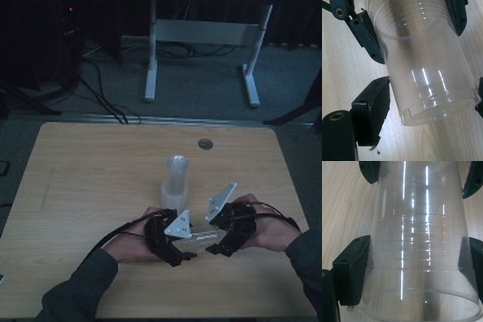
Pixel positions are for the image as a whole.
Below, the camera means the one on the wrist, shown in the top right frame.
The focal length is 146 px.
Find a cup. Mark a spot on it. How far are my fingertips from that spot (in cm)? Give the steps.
Where the fingertips would meet: pixel (430, 91), depth ≈ 11.2 cm
Cup: pixel (428, 67), depth ≈ 9.1 cm
Ahead = object depth − fingertip depth = 9.1 − 11.2 = -2.1 cm
Right of the fingertips ≈ -0.3 cm
Down from the fingertips ≈ -1.6 cm
Distance = √(ahead² + right² + down²) = √((-2.1)² + (-0.3)² + (-1.6)²) = 2.7 cm
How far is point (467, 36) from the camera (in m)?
0.195
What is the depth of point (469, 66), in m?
0.191
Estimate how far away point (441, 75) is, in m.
0.089
